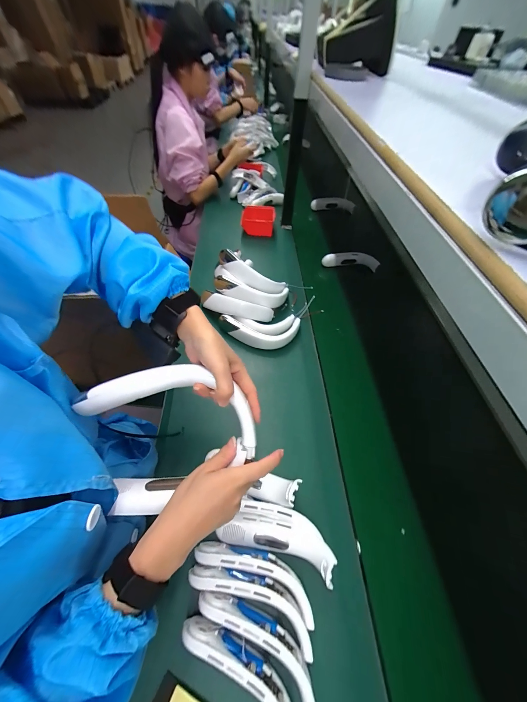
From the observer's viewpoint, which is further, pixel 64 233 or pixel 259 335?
pixel 259 335

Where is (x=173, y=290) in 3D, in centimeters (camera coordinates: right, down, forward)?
(-11.1, -7.5, 31.1)

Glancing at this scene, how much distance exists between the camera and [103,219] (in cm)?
28.8

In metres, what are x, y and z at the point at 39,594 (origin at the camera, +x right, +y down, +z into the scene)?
(-0.167, 0.182, 0.187)

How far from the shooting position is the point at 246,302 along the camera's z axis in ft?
2.242

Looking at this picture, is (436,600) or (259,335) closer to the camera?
(436,600)

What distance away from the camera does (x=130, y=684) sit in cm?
22.7

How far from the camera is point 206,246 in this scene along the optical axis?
108.3 centimetres

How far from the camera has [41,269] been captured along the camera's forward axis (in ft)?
0.755

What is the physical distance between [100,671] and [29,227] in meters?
0.386

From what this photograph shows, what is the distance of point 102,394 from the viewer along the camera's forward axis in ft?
0.949

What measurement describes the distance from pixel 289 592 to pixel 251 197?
52.34 inches

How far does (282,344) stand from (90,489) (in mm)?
525

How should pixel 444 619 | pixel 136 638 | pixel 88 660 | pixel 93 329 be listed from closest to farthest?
pixel 88 660 < pixel 136 638 < pixel 444 619 < pixel 93 329

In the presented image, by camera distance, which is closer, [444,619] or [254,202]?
[444,619]

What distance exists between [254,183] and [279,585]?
1432 millimetres

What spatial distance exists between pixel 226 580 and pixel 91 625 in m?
0.231

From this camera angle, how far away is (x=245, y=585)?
14.93 inches

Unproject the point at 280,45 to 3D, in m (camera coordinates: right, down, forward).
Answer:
(0.095, -1.702, 1.389)

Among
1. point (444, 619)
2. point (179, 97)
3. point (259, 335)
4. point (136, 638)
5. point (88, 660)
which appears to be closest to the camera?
point (88, 660)

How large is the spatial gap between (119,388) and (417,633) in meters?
0.583

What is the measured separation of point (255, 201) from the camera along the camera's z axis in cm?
109.9

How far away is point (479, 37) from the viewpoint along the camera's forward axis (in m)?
1.004
